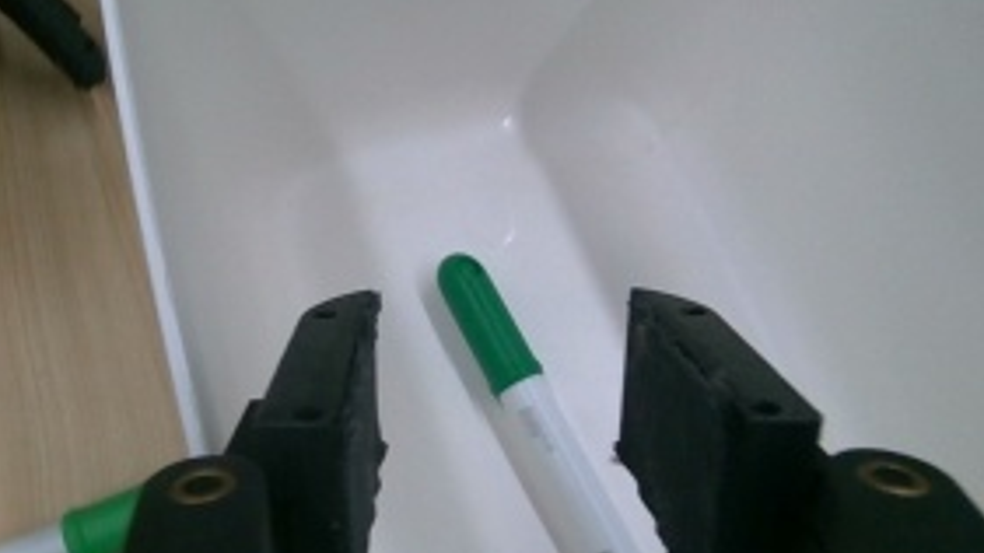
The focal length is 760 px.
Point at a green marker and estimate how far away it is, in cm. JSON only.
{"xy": [551, 456], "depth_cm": 23.3}
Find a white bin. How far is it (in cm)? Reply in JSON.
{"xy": [926, 194], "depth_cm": 19.1}
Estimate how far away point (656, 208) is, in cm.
26.7
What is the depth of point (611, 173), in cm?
27.1
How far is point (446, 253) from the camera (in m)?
0.256
